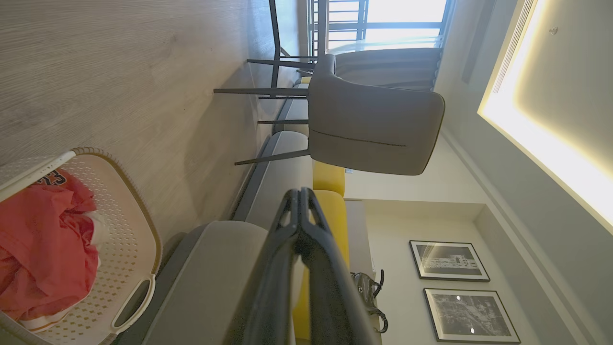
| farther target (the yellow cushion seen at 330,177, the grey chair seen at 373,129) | the yellow cushion |
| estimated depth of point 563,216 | 1.8 m |
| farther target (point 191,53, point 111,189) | point 191,53 |
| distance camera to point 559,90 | 1.7 m |
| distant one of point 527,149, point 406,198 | point 406,198 |
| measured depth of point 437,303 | 2.0 m |
